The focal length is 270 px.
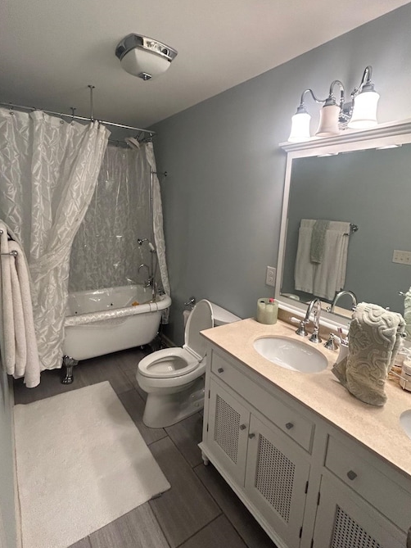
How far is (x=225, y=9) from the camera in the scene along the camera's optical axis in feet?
3.95

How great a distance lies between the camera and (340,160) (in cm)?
146

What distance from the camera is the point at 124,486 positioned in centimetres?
162

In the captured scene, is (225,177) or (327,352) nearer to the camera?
(327,352)

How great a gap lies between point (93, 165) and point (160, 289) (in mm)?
1539

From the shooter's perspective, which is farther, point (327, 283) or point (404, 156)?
point (327, 283)

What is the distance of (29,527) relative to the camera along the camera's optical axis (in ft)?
4.64

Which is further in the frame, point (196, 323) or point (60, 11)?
point (196, 323)

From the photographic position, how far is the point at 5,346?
5.37 feet

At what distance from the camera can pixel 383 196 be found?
131cm

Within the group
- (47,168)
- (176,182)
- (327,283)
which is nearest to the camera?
(327,283)

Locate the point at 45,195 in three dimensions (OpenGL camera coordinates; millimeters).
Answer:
(-1218, 605, -2064)

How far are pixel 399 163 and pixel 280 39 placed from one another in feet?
2.94

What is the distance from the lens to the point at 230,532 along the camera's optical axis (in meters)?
1.42

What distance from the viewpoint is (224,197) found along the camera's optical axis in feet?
7.08

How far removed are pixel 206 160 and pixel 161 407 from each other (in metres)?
1.99

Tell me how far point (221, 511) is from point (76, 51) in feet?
8.88

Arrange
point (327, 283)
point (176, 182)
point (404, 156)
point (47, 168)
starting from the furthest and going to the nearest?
point (176, 182) > point (47, 168) > point (327, 283) > point (404, 156)

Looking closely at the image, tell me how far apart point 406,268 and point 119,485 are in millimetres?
1925

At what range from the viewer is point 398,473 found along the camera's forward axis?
0.82 meters

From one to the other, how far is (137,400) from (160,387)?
52cm

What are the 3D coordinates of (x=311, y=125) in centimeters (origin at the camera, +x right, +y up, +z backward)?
(61, 85, -154)

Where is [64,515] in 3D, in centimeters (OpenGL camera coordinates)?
(-74, -125, -147)
